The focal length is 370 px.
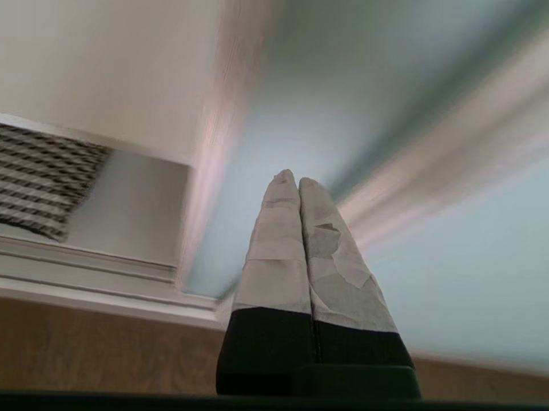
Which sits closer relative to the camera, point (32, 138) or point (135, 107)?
point (135, 107)

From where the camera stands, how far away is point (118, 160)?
84.1 cm

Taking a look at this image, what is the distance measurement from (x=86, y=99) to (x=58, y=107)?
25 mm

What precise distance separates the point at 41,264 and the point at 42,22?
53.1 cm

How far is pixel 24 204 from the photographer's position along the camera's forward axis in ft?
2.02

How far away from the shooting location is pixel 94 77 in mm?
344

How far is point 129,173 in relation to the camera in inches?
33.04

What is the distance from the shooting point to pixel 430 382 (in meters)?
0.99

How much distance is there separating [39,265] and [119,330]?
213 millimetres

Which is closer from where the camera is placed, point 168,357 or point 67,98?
point 67,98

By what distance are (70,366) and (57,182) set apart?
383 mm

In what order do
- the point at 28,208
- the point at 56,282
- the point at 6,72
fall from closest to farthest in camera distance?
1. the point at 6,72
2. the point at 28,208
3. the point at 56,282

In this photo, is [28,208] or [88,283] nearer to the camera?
[28,208]

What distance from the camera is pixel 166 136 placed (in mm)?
340

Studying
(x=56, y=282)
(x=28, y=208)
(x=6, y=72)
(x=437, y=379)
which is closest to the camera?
(x=6, y=72)

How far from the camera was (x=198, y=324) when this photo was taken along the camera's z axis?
81.9cm

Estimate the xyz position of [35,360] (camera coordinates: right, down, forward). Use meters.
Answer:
(-0.482, 0.313, 0.713)

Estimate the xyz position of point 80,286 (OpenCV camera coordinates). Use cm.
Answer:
(-39.4, 16.4, 72.6)

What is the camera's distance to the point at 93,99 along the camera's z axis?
334 millimetres

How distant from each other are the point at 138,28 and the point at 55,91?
0.12 metres

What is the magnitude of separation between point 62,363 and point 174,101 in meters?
0.66

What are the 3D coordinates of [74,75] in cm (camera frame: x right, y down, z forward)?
(-18.9, -12.3, 33.9)

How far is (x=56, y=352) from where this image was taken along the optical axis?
28.78 inches
